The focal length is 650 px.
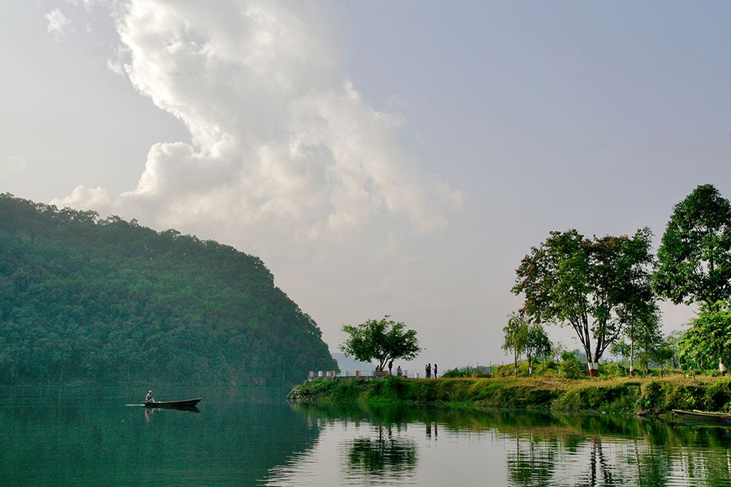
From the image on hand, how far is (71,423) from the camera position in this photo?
44219 millimetres

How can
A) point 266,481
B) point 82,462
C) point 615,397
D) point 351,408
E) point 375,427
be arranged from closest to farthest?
1. point 266,481
2. point 82,462
3. point 375,427
4. point 615,397
5. point 351,408

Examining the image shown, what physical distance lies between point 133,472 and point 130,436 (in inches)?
551

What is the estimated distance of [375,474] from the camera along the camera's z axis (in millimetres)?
23406

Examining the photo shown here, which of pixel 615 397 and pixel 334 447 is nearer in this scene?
pixel 334 447

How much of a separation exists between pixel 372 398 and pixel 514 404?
18495 mm

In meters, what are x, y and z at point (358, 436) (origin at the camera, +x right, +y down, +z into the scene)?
(-0.37, 10.96, 37.16)

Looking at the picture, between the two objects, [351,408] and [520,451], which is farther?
[351,408]

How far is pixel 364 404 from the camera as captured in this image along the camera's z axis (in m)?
69.7

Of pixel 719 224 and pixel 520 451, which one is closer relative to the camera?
pixel 520 451

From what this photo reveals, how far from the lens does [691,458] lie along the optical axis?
87.0ft

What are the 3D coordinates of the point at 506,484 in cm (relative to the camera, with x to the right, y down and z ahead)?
(463, 791, 2144)

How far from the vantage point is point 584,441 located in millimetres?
32594

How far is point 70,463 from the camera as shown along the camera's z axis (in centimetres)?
2594

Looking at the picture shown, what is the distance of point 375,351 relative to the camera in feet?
261

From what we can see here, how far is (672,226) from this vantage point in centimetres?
5738

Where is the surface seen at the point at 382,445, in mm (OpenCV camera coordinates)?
(832, 10001, 32312)

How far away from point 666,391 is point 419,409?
21.6 m

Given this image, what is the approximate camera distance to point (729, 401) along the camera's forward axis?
42438 mm

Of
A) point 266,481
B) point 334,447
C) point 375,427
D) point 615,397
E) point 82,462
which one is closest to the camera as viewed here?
point 266,481

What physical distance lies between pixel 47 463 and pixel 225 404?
2065 inches

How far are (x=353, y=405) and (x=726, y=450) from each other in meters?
43.4

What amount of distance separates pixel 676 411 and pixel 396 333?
39018mm
